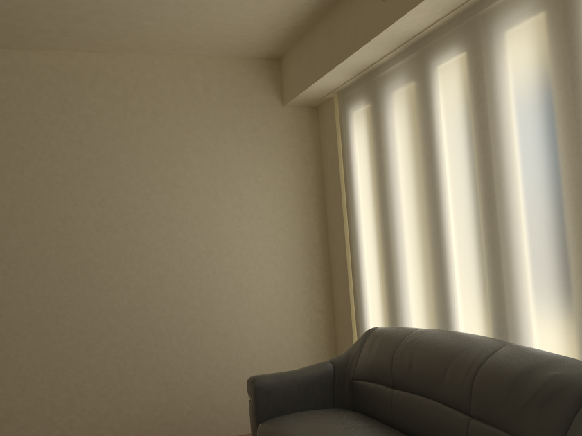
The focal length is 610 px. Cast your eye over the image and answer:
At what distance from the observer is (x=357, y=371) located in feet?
12.2

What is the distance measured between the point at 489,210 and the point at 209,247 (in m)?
2.35

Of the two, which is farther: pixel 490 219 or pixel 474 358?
pixel 490 219

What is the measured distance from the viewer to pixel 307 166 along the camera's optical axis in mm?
5132

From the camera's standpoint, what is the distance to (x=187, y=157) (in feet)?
15.7

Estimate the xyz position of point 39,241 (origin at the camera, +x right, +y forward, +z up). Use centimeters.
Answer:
(-180, 438, -17)

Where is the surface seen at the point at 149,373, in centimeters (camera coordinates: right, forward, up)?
(-106, 457, -116)

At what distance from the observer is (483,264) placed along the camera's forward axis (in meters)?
3.21

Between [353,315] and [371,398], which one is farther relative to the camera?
[353,315]

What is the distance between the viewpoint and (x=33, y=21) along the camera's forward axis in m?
3.95

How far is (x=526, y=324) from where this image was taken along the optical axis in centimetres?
293

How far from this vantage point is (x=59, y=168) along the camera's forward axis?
446cm

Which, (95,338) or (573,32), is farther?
(95,338)

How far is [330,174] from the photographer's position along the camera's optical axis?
5008mm

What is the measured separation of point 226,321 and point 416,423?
2.09m

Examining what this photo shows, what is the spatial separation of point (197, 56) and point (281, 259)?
5.78 ft

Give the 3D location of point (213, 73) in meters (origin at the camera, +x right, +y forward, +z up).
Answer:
(-0.62, 4.92, 1.16)

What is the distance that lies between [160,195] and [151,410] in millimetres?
1611

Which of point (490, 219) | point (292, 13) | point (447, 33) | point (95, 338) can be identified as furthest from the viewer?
point (95, 338)

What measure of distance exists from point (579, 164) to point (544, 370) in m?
0.87

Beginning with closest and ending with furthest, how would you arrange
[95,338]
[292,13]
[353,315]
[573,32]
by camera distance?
[573,32], [292,13], [95,338], [353,315]

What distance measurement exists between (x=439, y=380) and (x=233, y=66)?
3111mm

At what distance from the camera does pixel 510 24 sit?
293 centimetres
